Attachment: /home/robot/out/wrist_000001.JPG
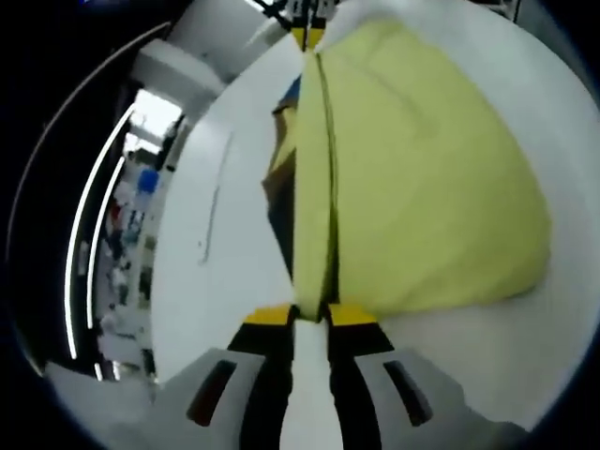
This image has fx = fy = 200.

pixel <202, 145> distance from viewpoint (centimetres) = 52.8
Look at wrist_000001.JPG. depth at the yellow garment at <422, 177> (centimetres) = 10.0
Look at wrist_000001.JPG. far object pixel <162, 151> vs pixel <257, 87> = pixel <162, 151>
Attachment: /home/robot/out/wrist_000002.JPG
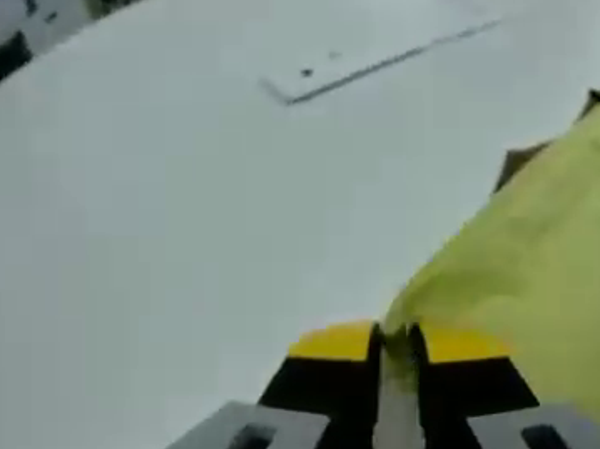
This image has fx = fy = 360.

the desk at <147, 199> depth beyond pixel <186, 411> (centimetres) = 8.0
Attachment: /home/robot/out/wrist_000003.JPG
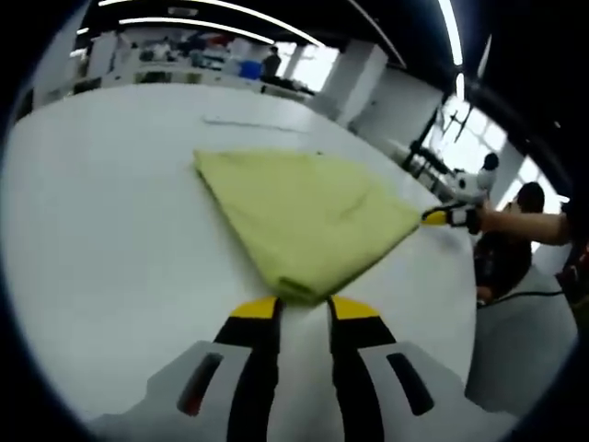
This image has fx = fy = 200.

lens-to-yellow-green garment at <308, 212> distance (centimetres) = 21.0
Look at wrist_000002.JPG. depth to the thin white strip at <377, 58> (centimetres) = 26.7
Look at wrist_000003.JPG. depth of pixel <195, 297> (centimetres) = 10.1
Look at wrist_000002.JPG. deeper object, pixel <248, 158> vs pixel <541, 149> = pixel <248, 158>
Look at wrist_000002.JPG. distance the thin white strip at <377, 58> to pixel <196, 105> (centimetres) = 15.5
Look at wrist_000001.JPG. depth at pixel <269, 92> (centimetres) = 30.9
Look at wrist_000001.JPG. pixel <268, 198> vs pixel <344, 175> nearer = pixel <344, 175>
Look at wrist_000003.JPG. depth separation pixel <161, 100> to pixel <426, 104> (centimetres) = 293.3
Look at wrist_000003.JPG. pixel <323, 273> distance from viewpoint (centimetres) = 15.0
